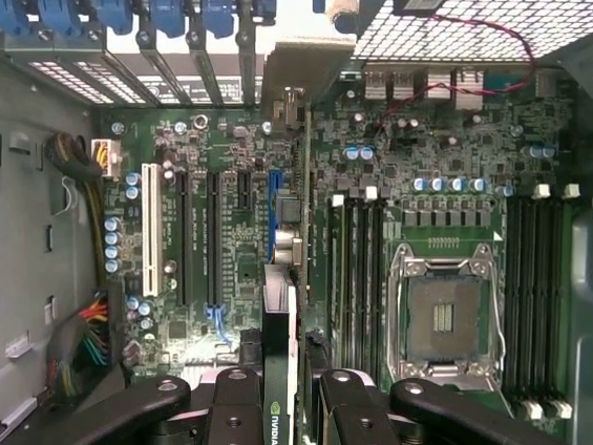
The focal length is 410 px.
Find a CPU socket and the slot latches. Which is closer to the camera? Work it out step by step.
CPU socket: at (449, 316), depth ≈ 28.3 cm
Slot latches: at (53, 12), depth ≈ 15.3 cm
Compare the depths: 15.3 < 28.3
Closer: slot latches
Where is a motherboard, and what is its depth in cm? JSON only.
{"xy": [244, 147], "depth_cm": 27.7}
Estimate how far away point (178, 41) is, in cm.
16.9
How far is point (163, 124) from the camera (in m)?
0.276
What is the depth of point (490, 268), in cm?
28.0
